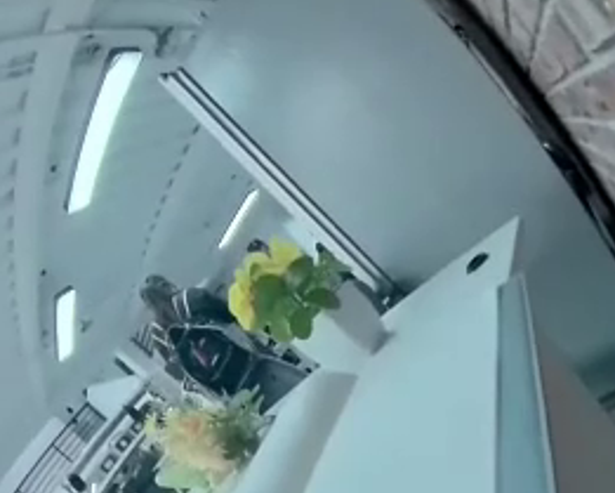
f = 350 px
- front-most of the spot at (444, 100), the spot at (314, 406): The spot at (314, 406)
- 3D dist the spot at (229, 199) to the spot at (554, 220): 490.9 cm
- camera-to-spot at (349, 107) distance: 83.1 cm
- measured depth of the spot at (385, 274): 93.0 cm
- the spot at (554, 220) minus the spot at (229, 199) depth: -462.9 cm
